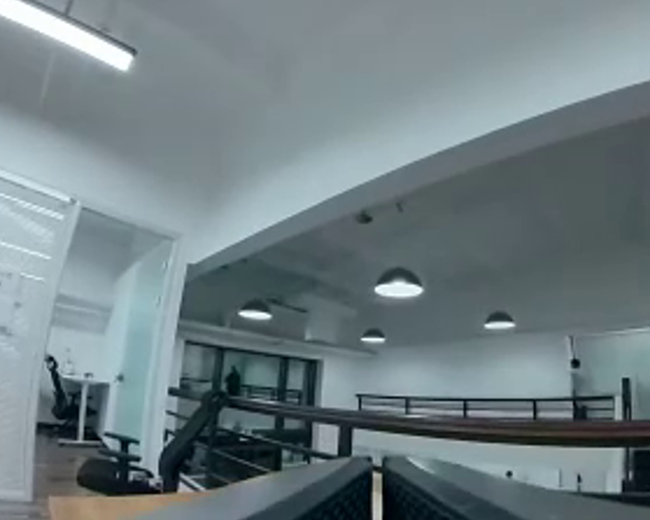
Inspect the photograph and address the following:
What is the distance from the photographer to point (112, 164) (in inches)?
121.12

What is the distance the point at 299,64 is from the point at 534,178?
2.602m

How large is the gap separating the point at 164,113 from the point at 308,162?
1.973 metres

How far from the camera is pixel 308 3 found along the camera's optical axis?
244.2cm

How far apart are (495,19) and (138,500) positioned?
2.514 metres

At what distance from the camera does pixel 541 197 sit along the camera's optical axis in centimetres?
353.9

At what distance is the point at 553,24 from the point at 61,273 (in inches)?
143.24

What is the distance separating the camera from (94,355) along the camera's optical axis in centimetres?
495.4

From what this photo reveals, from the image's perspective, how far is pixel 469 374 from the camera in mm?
6385

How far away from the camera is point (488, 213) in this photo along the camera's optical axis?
157.57 inches

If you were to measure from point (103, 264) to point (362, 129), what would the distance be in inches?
185.73

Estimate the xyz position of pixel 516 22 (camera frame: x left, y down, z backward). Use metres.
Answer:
(-0.932, -1.248, -1.474)

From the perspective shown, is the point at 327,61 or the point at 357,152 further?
the point at 327,61

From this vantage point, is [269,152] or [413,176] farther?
[269,152]

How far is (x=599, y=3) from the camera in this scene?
3.734 ft

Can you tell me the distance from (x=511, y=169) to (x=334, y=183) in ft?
7.356

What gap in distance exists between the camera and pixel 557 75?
1210 mm

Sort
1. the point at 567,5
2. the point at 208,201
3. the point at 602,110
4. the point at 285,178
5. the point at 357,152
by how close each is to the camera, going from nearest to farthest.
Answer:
the point at 602,110, the point at 567,5, the point at 357,152, the point at 285,178, the point at 208,201

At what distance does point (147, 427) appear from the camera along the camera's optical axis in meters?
2.710

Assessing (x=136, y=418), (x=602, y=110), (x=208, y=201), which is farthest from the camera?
(x=208, y=201)

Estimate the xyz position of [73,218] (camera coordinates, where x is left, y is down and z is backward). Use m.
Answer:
(2.140, -0.382, -2.737)

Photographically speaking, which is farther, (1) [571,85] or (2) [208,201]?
(2) [208,201]

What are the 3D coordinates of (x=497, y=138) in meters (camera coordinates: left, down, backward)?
(-0.739, -0.546, -1.396)
